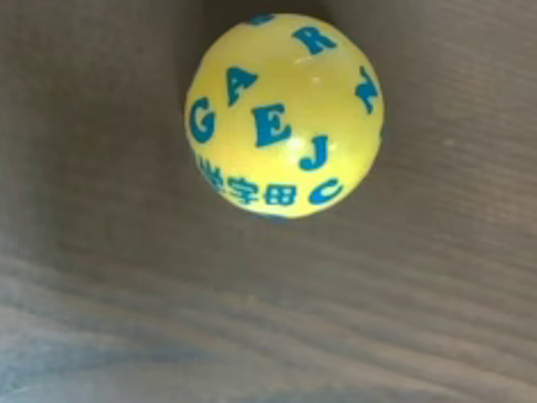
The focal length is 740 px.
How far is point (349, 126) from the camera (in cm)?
22.2
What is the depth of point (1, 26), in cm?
25.9
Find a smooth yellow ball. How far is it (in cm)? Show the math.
Position in the image: (283, 99)
Edge pixels: (240, 206), (329, 26)
Size in pixels = sqrt((329 - 240)^2 + (206 - 26)^2) = 201 px
True size: about 6.2 cm
Distance = focal length * true size / size in pixels = 740 * 6.2 / 201 = 22.8 cm
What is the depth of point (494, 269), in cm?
30.0
